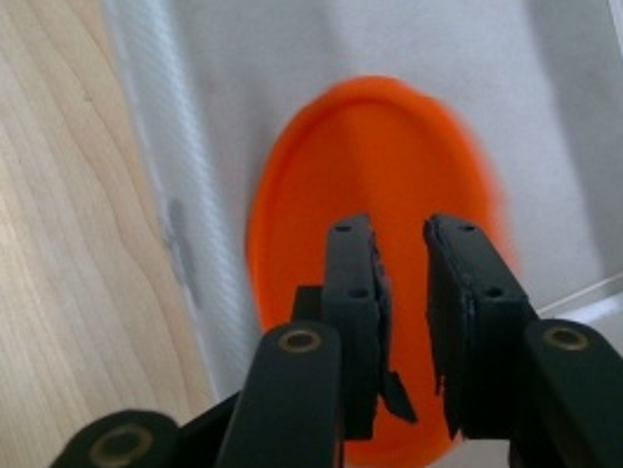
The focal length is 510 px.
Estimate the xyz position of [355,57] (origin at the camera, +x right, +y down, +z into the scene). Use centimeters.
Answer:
(2.4, -9.5, 27.3)

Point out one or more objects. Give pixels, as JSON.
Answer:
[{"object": "flat orange disc", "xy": [378, 150]}]

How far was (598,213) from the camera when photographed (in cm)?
29.8

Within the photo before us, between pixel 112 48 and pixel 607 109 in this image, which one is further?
pixel 607 109

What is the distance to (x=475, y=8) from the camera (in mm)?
282

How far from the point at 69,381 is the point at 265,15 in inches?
8.07

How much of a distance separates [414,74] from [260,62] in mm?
84

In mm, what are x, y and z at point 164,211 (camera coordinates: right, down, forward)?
(-72, -11, 260)

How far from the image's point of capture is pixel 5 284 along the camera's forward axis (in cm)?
25.2

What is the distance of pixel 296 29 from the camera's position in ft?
0.878

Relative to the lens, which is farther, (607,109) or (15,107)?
(607,109)

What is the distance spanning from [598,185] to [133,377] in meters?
0.282

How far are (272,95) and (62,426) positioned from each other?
0.626 feet

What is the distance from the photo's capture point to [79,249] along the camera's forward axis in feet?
0.839

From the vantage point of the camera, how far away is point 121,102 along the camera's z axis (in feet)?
0.840

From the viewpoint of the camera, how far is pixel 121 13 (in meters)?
0.255

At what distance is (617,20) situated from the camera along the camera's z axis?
295 millimetres
